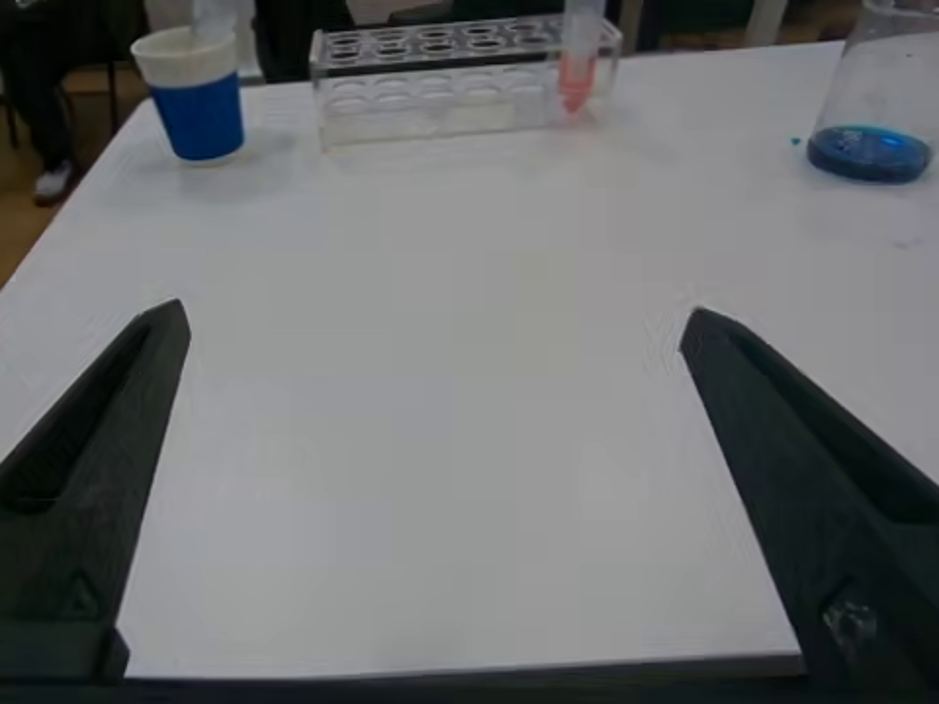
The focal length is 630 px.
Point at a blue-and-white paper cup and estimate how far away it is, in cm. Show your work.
Location: (188, 65)
Opposite edges: (154, 99), (237, 91)
Apparent span = √((237 − 154)² + (99 − 91)²) = 83 px
Real span ≈ 6.3 cm
Depth = focal length × real span / apparent span = 630 × 6.3 / 83 = 47.8 cm
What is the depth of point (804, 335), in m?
0.32
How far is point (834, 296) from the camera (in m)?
0.34
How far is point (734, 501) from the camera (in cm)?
25.4
